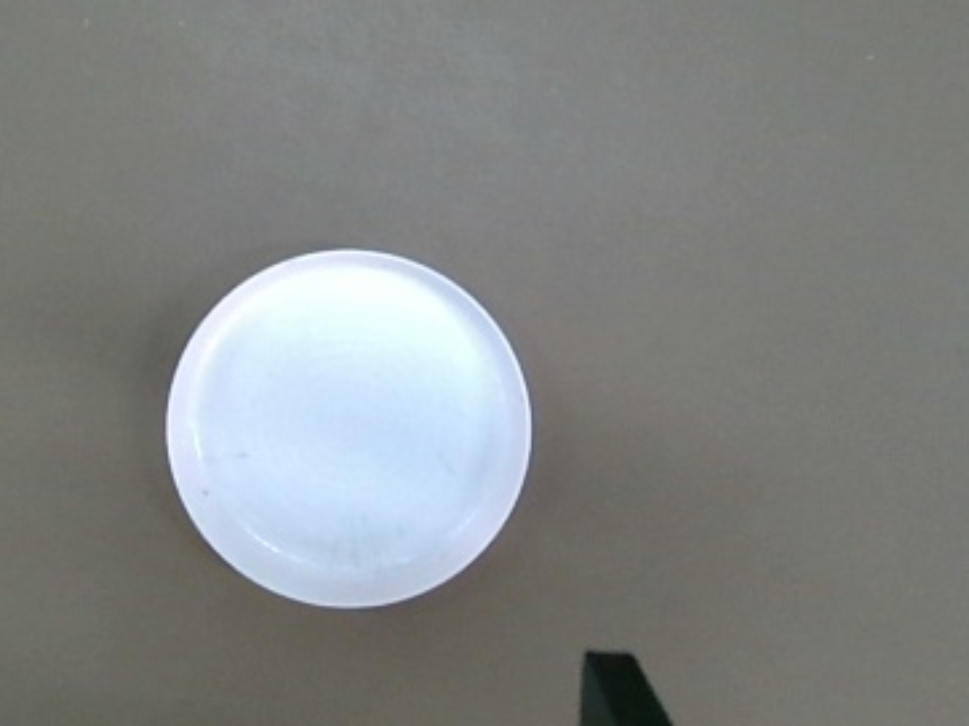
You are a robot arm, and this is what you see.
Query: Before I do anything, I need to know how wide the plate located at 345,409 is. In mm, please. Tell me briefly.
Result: The breadth of the plate located at 345,409 is about 186 mm.
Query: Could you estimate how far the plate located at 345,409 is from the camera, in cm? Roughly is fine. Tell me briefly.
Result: The camera sees the plate located at 345,409 at a depth of 54 cm.
